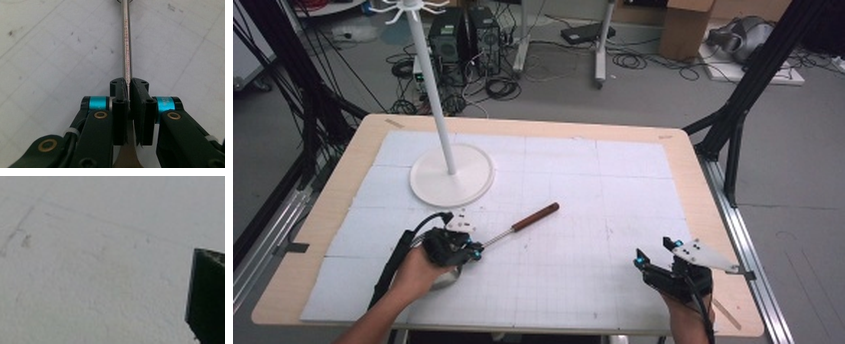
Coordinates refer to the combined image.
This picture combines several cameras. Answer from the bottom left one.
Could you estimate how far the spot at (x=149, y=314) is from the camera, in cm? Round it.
Roughly 19 cm.
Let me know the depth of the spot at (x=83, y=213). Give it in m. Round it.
It's 0.23 m away.
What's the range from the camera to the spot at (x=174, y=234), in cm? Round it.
It's about 23 cm away.
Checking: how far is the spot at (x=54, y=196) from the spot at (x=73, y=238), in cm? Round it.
Approximately 4 cm.
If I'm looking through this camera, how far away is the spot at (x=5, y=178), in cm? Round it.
It's about 24 cm away.
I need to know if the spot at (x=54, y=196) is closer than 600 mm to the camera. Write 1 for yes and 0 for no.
1
